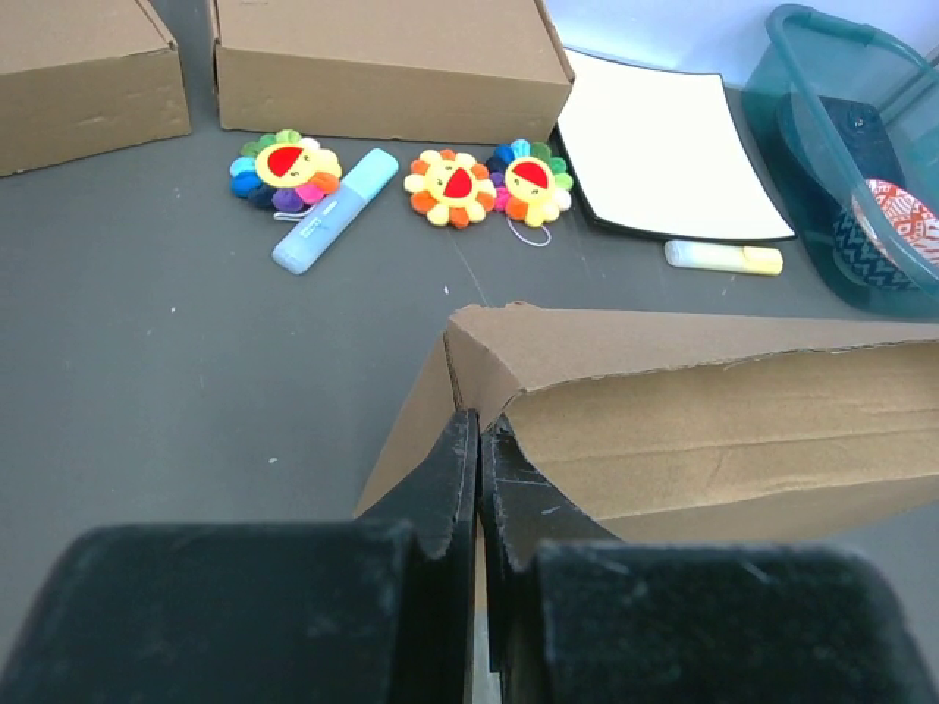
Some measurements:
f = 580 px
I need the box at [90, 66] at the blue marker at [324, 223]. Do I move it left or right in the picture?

right

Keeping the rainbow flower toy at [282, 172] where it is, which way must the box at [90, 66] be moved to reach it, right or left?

right

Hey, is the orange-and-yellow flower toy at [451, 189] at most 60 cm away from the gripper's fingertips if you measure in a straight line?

yes

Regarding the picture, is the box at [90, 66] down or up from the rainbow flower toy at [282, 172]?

up

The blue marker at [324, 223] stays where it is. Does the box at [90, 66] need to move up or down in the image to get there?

down

